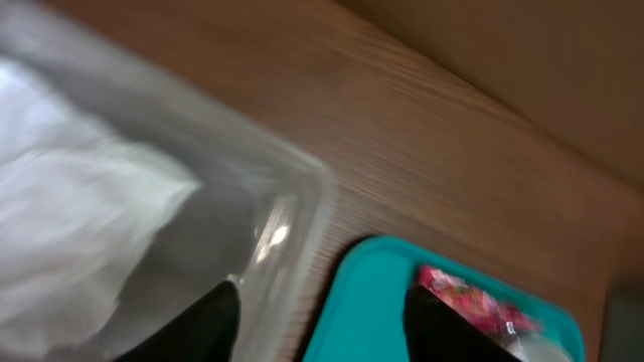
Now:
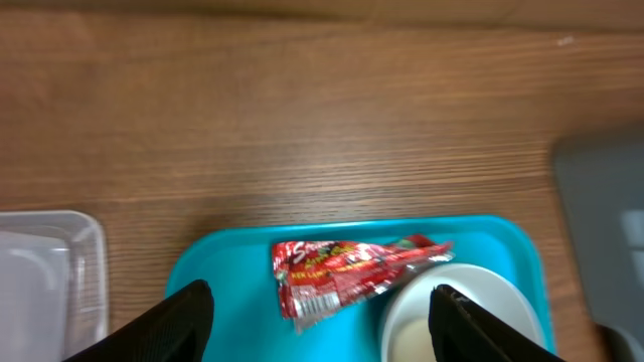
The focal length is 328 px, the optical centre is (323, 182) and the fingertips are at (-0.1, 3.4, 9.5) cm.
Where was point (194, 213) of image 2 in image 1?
[371, 212]
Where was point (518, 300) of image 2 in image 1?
out of view
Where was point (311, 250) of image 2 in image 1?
[450, 285]
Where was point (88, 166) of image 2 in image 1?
[312, 136]
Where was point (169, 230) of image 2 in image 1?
[348, 217]
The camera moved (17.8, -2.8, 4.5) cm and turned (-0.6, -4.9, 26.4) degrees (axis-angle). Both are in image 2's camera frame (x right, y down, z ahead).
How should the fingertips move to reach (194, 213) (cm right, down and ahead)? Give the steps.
Match in image 1: (371, 212)
Lens distortion: small
Corrected for the turn = (371, 212) rotated by (0.6, 4.9, -26.4) degrees = (407, 178)
Disparity in x = 407 - 194 = 213 px
Pixels from centre = 407 - 323 = 84 px
Depth = (focal length · move right - pixels from centre · move ahead) / disparity = (328 · 17.8 - 84 · 4.5) / 213 = (5838.4 - 378) / 213 = 5460.4 / 213 = 25.6 cm
Right of the camera = (x - centre x) · depth / focal length = (194 - 323) · 25.6 / 328 = -10.1 cm
Down from the camera = (y - centre y) · depth / focal length = (213 - 182) · 25.6 / 328 = 2.4 cm
From the fingertips = (right, down, depth) - fingertips = (-10.1, 2.4, 25.6) - (-0.1, 3.4, 9.5) = (-10.0, -1.0, 16.1) cm
Between the fingers? no
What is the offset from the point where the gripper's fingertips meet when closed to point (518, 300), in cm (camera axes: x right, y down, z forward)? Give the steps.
Match in image 1: out of view, so can't triangulate
Depth ≈ 24.0 cm
Right of the camera = (x - centre x) · depth / focal length = (518 - 323) · 24.0 / 328 = 14.3 cm
Down from the camera = (y - centre y) · depth / focal length = (300 - 182) · 24.0 / 328 = 8.6 cm
From the fingertips = (right, down, depth) - fingertips = (14.3, 8.6, 24.0) - (-0.1, 3.4, 9.5) = (14.4, 5.2, 14.5) cm
Between the fingers? no
